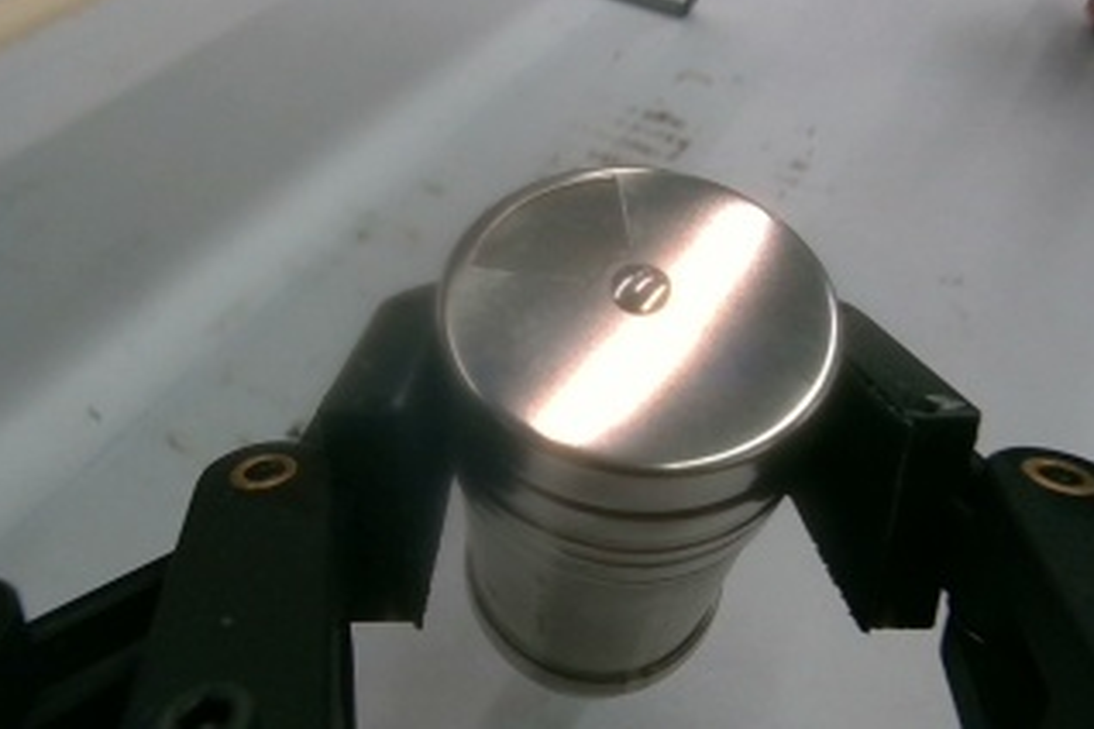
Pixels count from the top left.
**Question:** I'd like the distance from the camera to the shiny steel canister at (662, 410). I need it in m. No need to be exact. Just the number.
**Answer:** 0.07

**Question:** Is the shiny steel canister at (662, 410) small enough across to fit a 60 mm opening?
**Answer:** Yes

